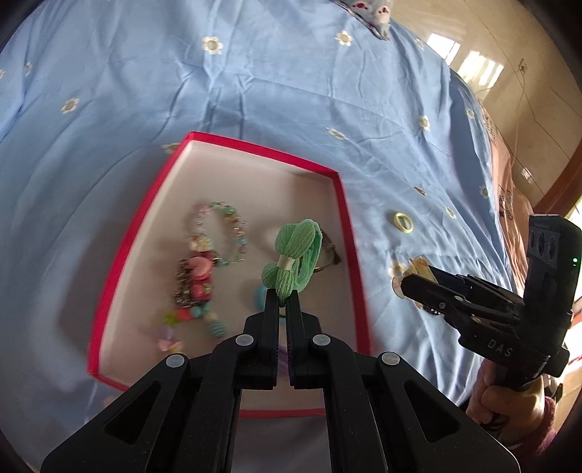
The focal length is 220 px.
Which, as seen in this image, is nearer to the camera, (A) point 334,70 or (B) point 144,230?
(B) point 144,230

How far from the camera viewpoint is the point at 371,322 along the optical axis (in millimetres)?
202

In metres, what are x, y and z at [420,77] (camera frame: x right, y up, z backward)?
(0.423, 0.490, -0.445)

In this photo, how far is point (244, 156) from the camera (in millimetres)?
283

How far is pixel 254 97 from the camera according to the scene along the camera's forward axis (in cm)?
39.2

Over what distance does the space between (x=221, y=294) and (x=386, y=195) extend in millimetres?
306

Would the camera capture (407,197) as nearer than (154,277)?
No

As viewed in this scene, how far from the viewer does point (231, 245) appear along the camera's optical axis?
0.696 ft

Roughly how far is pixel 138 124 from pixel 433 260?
0.543 m

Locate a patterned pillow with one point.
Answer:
[370,11]

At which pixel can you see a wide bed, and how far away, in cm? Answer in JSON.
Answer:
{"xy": [291, 91], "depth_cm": 41.5}

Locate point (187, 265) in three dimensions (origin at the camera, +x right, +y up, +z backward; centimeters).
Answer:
(-7.8, -2.2, -17.6)

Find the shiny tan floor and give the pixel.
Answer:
(509,73)

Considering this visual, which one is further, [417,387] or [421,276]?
[421,276]

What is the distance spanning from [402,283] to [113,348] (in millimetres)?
233

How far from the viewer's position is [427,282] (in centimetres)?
14.2

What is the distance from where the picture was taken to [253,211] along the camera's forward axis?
246 mm

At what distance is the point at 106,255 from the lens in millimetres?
153

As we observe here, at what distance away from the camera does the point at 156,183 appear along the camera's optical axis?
7.58 inches

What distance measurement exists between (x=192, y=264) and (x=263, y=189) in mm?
137
